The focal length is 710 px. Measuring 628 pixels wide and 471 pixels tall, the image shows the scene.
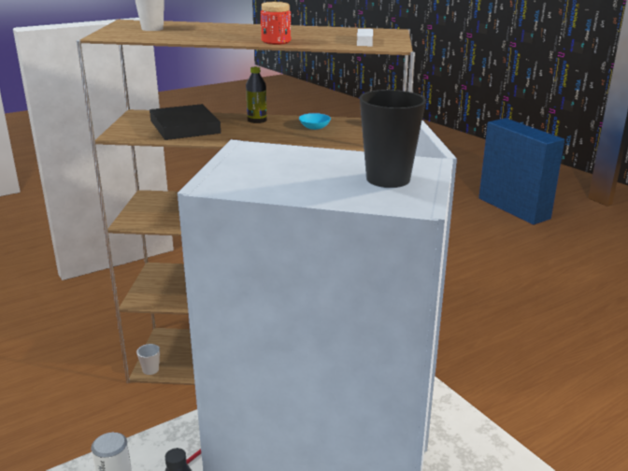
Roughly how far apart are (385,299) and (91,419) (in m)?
1.645

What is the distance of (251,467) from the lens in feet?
3.501

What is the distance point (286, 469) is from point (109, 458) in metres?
0.269

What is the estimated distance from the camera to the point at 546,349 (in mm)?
2554

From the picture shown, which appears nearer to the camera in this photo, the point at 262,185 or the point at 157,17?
the point at 262,185

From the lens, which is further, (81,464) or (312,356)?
(81,464)

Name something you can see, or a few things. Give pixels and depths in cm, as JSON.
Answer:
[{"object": "cup", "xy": [391, 135], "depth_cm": 86.6}]

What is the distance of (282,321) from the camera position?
934 mm

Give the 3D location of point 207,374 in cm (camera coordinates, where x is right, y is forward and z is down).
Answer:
(-14.9, 100.3, 19.5)

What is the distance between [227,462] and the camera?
1073mm

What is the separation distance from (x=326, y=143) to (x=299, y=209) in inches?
47.11

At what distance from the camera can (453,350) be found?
2.552 m

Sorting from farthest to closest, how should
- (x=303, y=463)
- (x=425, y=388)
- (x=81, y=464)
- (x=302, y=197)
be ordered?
(x=81, y=464)
(x=303, y=463)
(x=425, y=388)
(x=302, y=197)

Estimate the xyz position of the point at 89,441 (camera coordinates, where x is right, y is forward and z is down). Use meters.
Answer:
(-0.672, 2.158, 0.617)

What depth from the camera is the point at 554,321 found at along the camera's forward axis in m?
2.717

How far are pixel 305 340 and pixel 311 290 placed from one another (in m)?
0.080

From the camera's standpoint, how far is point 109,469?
109.6 cm

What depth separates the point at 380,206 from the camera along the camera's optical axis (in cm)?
85.5
